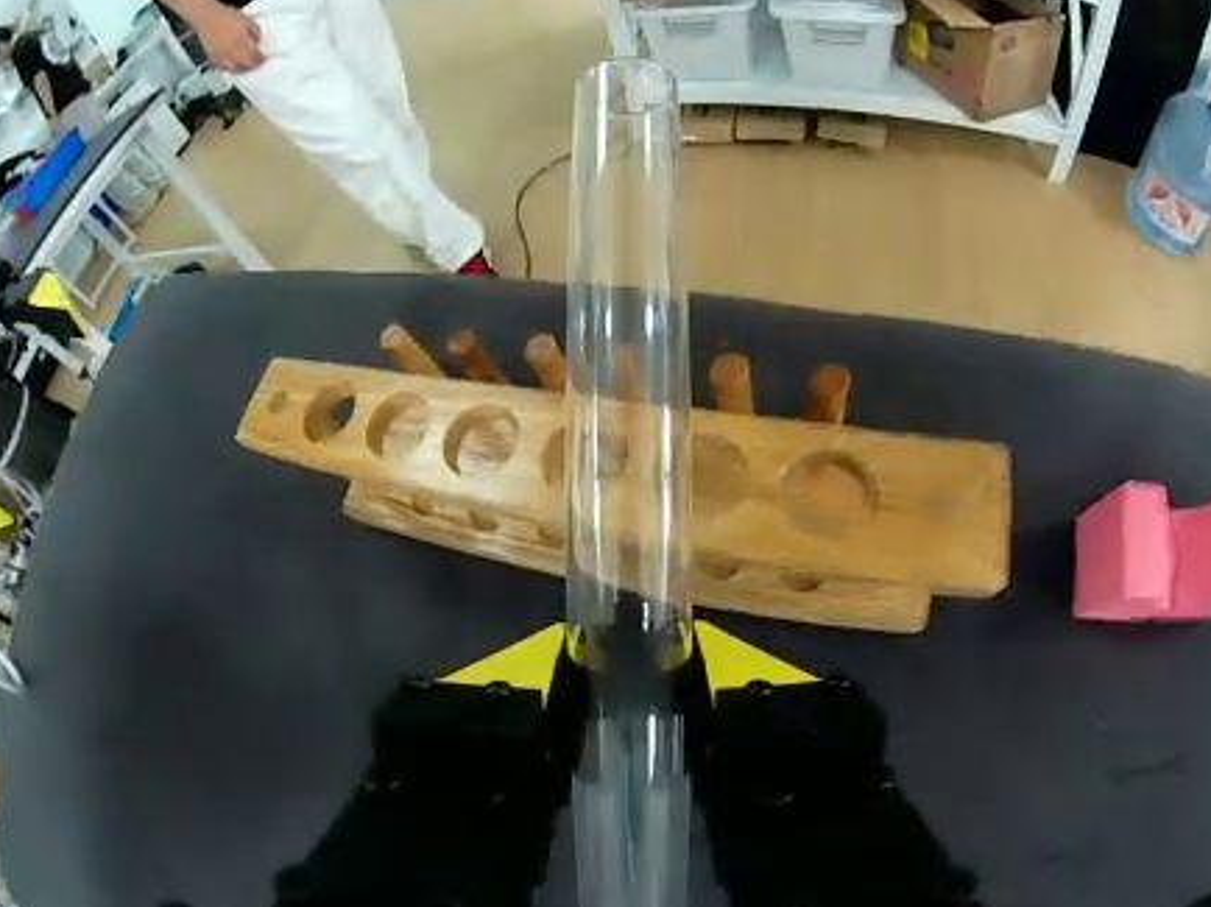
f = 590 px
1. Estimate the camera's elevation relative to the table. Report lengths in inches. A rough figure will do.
Around 8 inches.
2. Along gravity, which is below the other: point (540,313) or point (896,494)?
Point (540,313).
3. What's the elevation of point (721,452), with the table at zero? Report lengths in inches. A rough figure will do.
Around 3 inches.
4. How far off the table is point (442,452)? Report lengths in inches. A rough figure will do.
Around 3 inches.
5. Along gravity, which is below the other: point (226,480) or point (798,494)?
Point (226,480).
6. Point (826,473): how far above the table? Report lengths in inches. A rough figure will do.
Around 3 inches.
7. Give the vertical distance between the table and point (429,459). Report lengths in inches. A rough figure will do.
Around 3 inches.
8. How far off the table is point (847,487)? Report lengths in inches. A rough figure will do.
Around 3 inches.
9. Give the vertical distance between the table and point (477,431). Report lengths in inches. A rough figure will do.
Around 3 inches.
